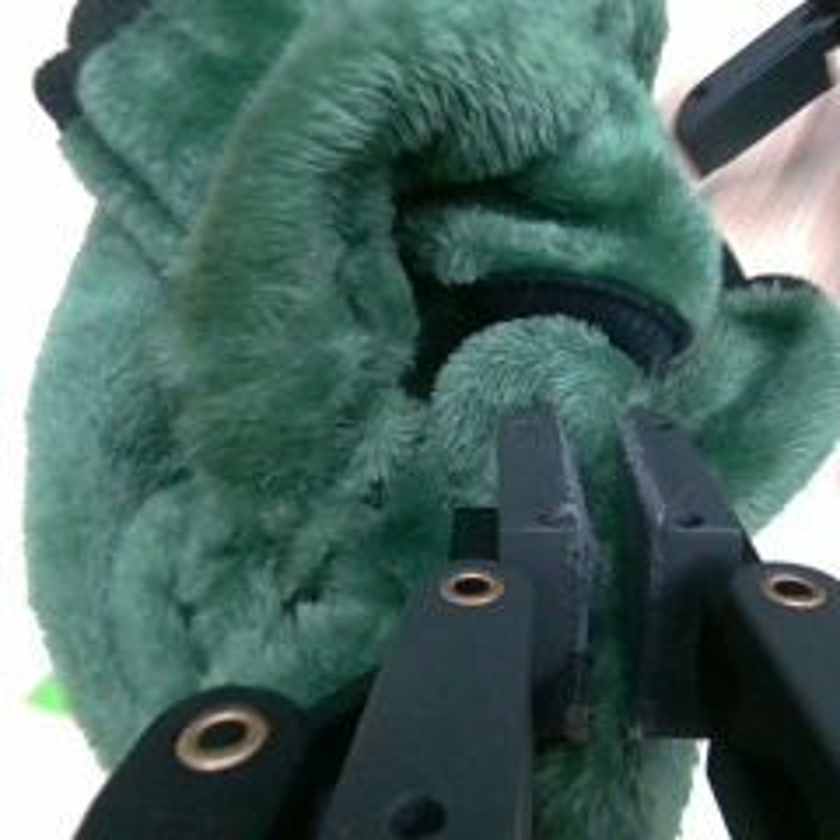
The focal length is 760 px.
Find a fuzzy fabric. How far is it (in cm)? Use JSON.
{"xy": [292, 131], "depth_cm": 9.1}
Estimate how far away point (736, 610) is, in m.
0.070
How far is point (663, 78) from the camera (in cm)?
22.1
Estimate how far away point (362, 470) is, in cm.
10.8
